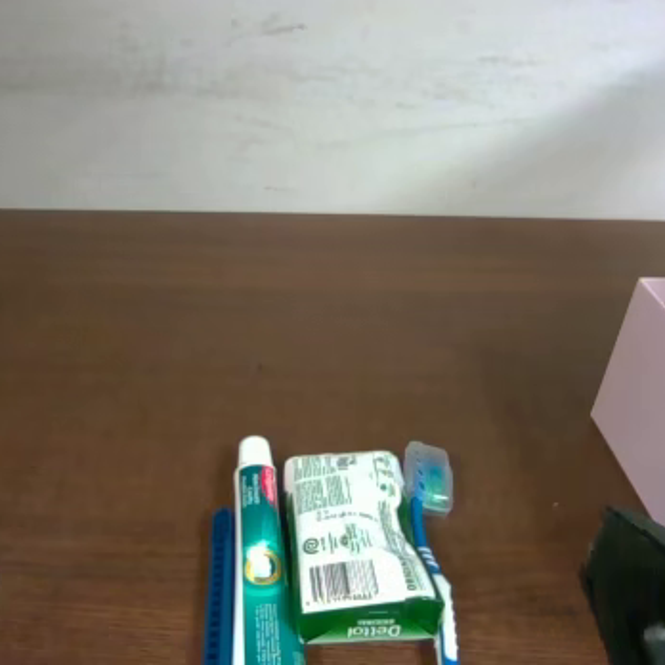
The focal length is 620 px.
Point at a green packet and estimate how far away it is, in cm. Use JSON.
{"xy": [365, 599], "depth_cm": 23.4}
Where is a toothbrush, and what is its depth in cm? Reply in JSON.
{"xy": [427, 461], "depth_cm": 32.0}
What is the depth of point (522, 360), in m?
0.419
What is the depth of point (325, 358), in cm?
42.0
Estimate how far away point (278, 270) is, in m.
0.523
